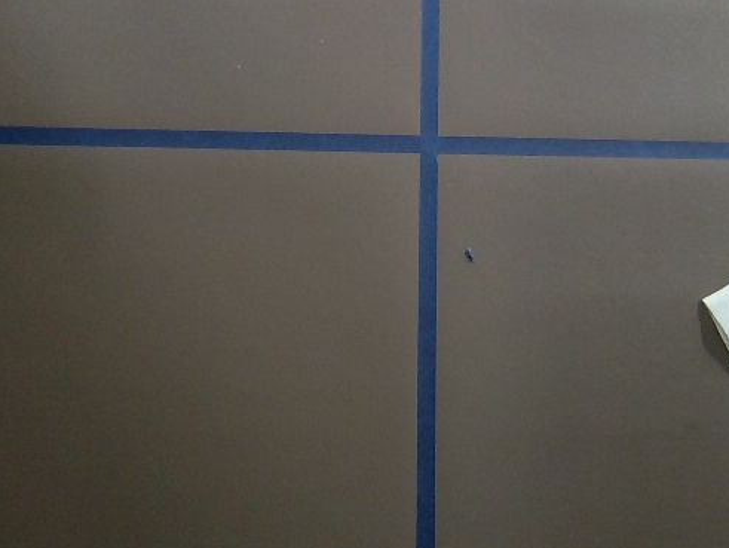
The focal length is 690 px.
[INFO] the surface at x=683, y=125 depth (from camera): 377 millimeters.
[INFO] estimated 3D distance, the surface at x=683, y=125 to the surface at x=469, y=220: 133 millimeters.
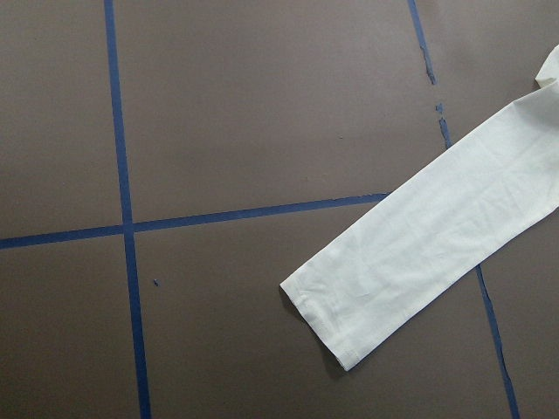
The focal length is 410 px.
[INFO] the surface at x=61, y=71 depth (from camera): 456 millimeters.
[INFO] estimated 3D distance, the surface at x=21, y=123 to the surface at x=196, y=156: 188 millimeters.
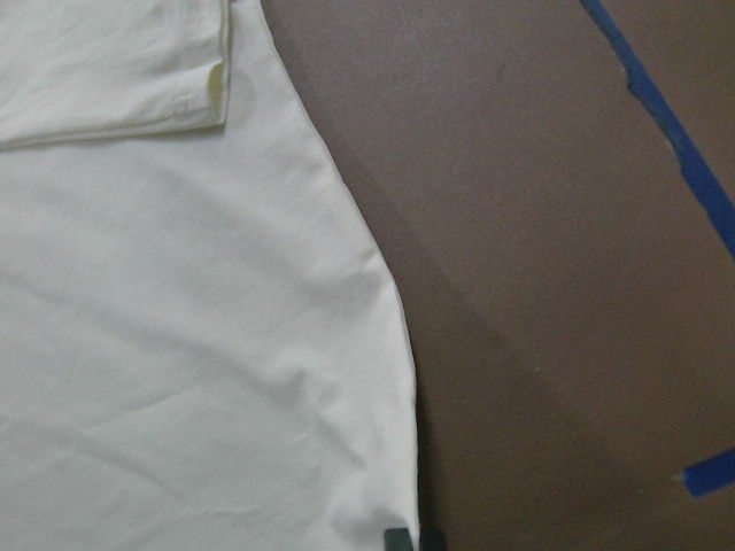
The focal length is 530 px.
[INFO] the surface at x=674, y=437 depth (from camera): 191 millimeters.
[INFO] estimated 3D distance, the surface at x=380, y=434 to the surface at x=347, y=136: 128 millimeters.
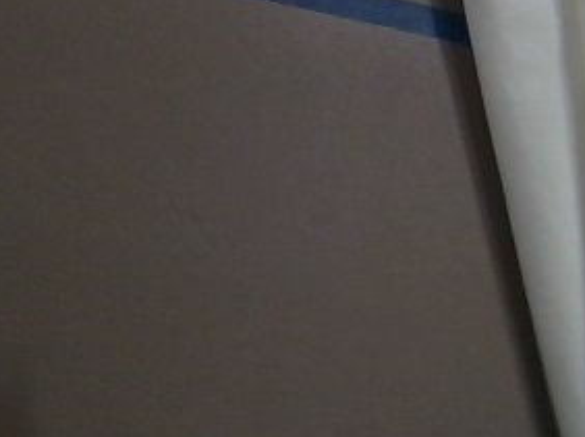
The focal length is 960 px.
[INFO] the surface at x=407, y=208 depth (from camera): 305 millimeters.
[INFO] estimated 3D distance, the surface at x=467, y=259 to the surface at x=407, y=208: 25 millimeters.
